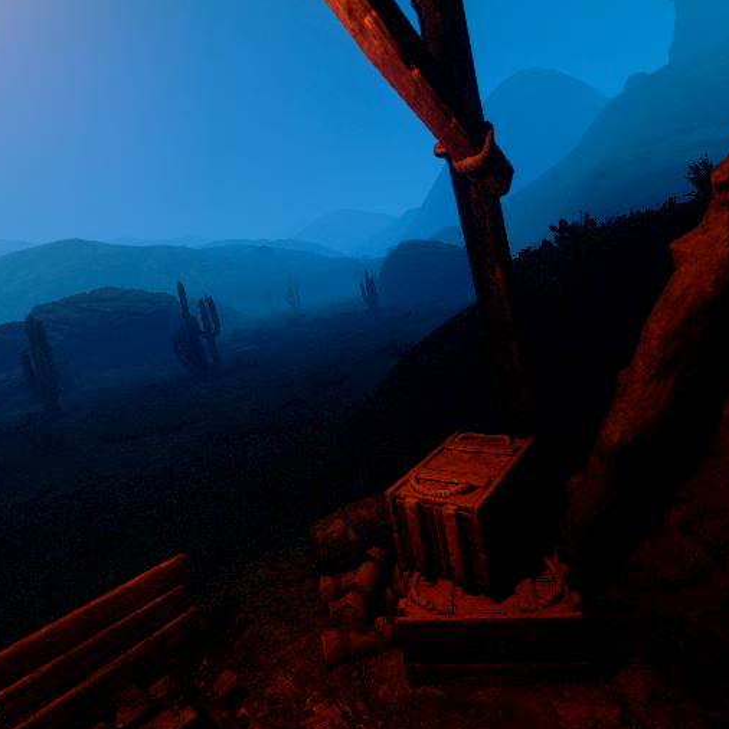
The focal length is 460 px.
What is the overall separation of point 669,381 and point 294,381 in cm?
1303

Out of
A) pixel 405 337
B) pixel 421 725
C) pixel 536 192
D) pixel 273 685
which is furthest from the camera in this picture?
pixel 536 192

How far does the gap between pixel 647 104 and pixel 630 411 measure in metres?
79.2

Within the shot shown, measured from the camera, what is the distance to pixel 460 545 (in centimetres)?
274

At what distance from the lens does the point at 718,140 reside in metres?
43.7

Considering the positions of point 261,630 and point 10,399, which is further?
point 10,399

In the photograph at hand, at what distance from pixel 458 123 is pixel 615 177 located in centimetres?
4928

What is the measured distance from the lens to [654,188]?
34.3 meters

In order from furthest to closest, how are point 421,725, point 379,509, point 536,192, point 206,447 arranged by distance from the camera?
point 536,192, point 206,447, point 379,509, point 421,725

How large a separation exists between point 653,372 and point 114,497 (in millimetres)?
8396

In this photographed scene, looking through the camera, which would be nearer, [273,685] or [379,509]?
[273,685]

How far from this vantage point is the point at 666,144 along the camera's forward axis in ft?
155

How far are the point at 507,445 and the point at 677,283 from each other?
1522 mm

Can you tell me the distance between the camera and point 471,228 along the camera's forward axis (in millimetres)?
3179

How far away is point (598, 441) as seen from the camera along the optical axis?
2728 millimetres

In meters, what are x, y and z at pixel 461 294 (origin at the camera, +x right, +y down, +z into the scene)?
(7.13, -5.09, 33.50)

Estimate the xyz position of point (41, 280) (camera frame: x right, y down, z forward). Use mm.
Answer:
(-52272, -13616, 75841)

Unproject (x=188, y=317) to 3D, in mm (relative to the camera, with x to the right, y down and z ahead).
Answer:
(-7105, -1884, 18777)

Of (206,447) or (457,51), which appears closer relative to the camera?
(457,51)

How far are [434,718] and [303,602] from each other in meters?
1.69

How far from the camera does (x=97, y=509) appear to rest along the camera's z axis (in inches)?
304

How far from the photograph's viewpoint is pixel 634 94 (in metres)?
72.3

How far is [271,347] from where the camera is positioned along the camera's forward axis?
24.0 metres
